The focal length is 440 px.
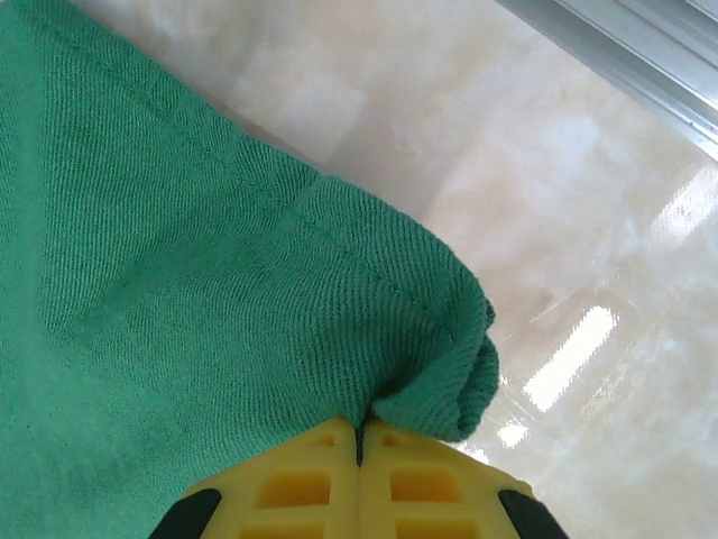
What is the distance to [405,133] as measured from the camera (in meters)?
0.146

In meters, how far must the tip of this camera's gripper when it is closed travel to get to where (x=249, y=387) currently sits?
0.053

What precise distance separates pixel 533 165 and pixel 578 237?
2.8cm

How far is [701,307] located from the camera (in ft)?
0.472

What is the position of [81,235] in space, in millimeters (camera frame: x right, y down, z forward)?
(-95, -13, 150)

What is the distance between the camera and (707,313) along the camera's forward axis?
0.144 meters

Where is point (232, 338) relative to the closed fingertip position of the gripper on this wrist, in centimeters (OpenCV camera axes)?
(-4.0, -1.5, 4.6)

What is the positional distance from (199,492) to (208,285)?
9.1 cm

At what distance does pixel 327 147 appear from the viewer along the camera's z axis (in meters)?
0.150

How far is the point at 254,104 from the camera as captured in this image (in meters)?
0.151

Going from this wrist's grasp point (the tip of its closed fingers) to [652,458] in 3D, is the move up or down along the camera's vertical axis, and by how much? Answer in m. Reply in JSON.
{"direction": "down", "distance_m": 0.030}

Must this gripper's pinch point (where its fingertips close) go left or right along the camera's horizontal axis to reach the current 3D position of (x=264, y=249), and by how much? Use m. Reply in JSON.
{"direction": "left", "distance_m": 0.032}

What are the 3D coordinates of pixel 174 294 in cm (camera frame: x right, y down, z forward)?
(-6.2, 0.7, 14.8)

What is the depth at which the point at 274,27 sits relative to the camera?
0.146 m

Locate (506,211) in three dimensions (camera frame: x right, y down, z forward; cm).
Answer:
(4.9, -2.1, 14.7)

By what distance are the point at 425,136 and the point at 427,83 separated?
0.017 metres

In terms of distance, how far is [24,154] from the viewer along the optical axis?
152 millimetres

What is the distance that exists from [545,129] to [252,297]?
10.7 cm

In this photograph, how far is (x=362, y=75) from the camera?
5.71 inches

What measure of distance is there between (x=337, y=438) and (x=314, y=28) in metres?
0.128

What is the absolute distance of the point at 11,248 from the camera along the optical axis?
0.162 meters

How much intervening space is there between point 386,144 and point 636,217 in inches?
3.34
